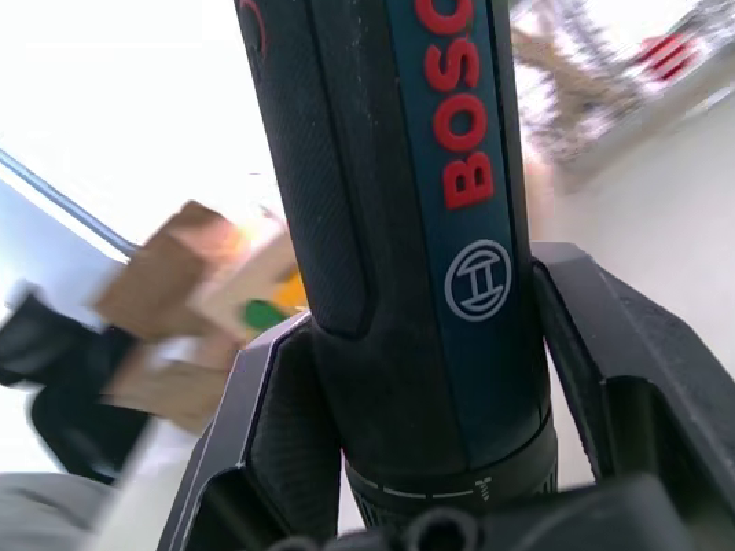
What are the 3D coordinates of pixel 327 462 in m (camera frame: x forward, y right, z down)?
(0.080, -0.006, 0.027)

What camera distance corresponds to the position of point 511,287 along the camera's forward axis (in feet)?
0.231

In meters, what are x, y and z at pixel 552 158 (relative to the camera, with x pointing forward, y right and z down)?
(0.399, 0.138, -0.087)

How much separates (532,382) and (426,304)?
23mm

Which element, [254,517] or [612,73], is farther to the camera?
[612,73]

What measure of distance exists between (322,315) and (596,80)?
362 millimetres

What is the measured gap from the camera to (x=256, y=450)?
0.207ft

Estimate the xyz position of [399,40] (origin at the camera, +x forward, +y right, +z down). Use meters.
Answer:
(0.056, 0.003, -0.024)

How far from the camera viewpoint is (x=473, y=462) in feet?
0.251

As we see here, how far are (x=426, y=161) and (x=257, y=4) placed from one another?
0.026m

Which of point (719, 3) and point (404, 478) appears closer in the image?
point (404, 478)

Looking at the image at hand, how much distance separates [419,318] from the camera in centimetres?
6.7

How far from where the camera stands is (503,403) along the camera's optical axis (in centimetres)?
7.5

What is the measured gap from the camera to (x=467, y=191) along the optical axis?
0.063 m

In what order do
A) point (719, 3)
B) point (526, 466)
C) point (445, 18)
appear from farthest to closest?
1. point (719, 3)
2. point (526, 466)
3. point (445, 18)

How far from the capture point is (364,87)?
0.057 meters

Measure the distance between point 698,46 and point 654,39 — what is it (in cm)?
2.8

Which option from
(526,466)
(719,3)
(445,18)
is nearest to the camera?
(445,18)

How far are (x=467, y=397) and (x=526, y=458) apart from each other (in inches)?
0.71

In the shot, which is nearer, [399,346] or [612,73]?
[399,346]

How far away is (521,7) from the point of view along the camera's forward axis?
1.207ft

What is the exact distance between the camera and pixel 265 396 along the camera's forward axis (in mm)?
70
